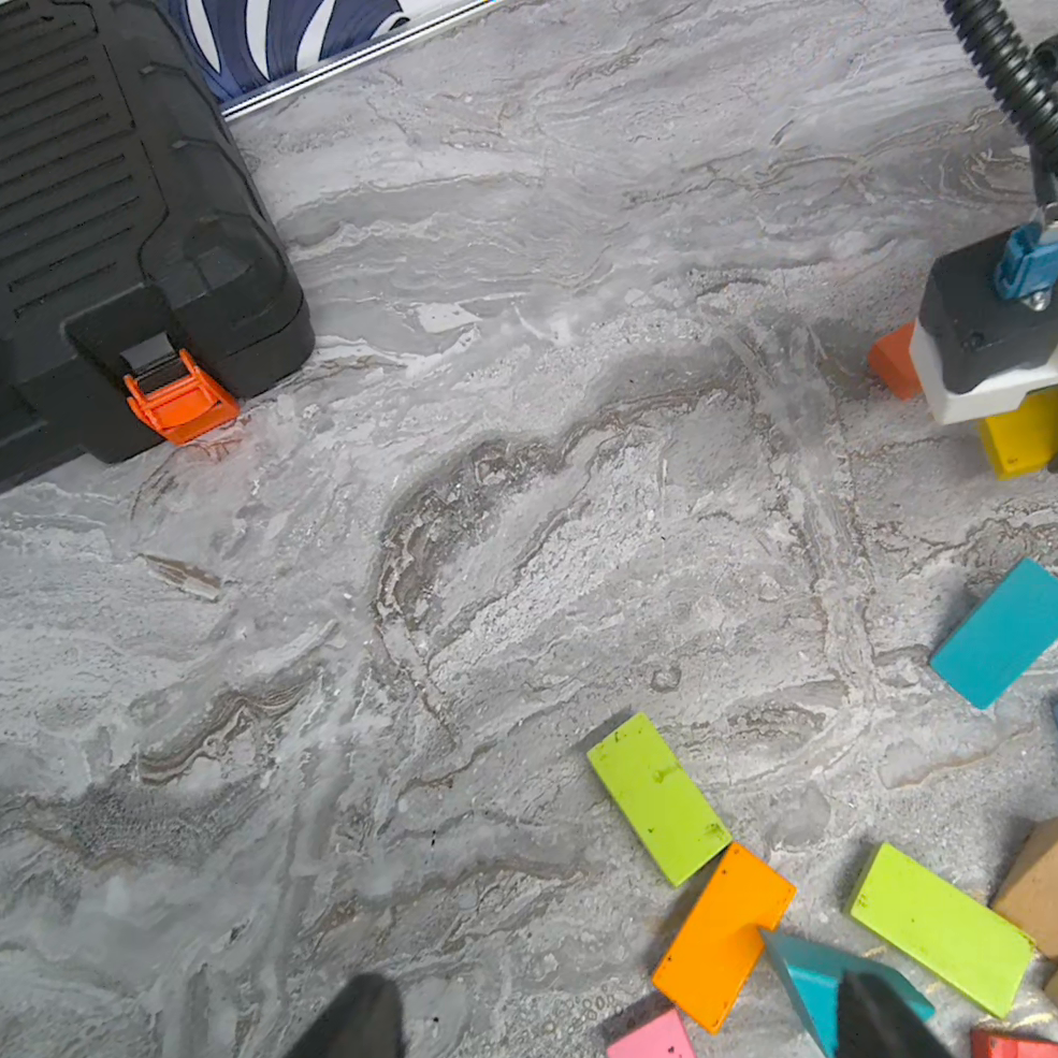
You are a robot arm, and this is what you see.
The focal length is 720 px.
<question>the orange block located at x=709, y=964 how wide
Use millimetres.</question>
<answer>30 millimetres</answer>
<question>Tell me how far into the scene the lime green block located at x=909, y=906 sits, measured from the camera. Use millimetres.</question>
<answer>270 millimetres</answer>
<question>What would you say the width of the lime green block located at x=909, y=906 is, in millimetres?</question>
<answer>29 millimetres</answer>
<question>How far away from the viewer does the orange block located at x=709, y=964 sit, in millimetres?</question>
<answer>267 millimetres</answer>
